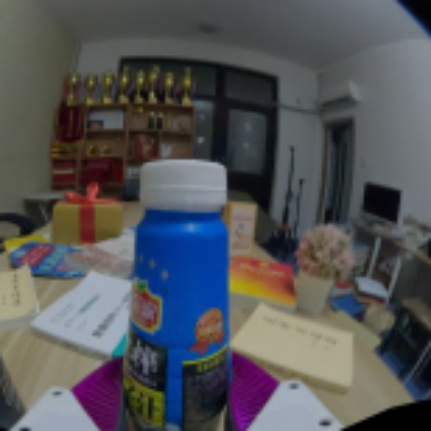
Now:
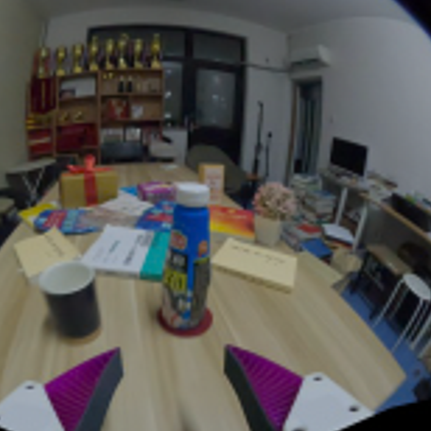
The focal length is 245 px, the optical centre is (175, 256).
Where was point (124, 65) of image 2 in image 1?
[154, 100]
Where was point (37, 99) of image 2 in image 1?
[64, 127]
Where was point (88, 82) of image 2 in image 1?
[116, 115]
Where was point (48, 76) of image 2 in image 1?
[77, 105]
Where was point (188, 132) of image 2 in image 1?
hidden
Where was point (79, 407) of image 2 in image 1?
on the gripper
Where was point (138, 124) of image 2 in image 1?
hidden
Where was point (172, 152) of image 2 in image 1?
hidden
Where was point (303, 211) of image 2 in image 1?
hidden
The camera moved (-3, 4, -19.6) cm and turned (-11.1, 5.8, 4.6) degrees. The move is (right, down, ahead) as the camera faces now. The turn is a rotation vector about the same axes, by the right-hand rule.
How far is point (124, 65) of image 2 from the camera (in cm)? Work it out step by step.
In image 1: (154, 100)
Lens distortion: too large to triangulate
Estimated depth ≈ 231.4 cm
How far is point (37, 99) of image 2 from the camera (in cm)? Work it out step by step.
In image 1: (64, 127)
Lens distortion: too large to triangulate
Estimated depth ≈ 228.0 cm
